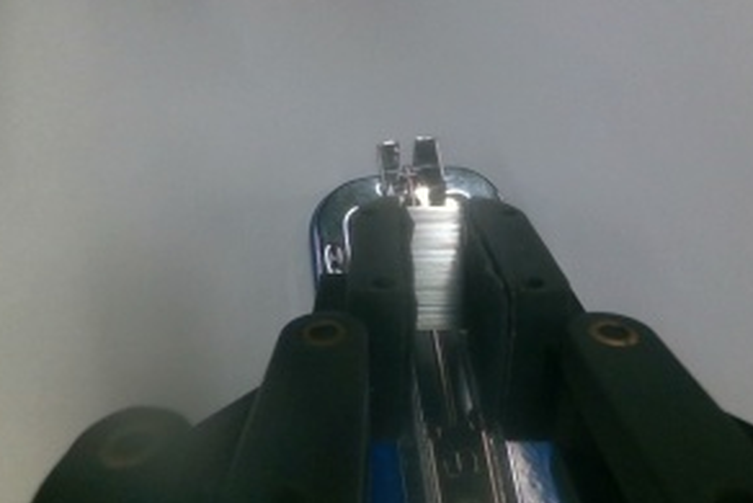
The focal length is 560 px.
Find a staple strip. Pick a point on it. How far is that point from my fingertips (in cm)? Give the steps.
Where the fingertips would meet: pixel (427, 241), depth ≈ 11.2 cm
Staple strip: pixel (434, 269), depth ≈ 9.9 cm
Ahead = object depth - fingertip depth = 9.9 - 11.2 = -1.3 cm
Right of the fingertips ≈ 0.0 cm
Down from the fingertips ≈ 0.4 cm
Straight-line distance = sqrt(ahead^2 + right^2 + down^2) = sqrt((-1.3)^2 + 0.0^2 + 0.4^2) = 1.4 cm
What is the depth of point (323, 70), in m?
0.194
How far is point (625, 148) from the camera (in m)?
0.179
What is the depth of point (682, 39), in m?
0.195
